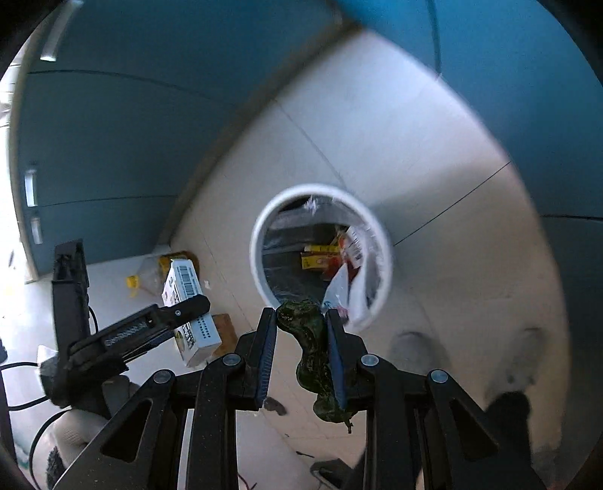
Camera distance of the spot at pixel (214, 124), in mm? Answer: 585
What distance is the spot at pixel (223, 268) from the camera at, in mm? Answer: 788
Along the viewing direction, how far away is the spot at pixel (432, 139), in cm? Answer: 39.4
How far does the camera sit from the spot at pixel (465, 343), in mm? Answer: 421
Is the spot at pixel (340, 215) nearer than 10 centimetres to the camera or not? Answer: No.
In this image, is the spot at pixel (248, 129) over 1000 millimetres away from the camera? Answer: No.
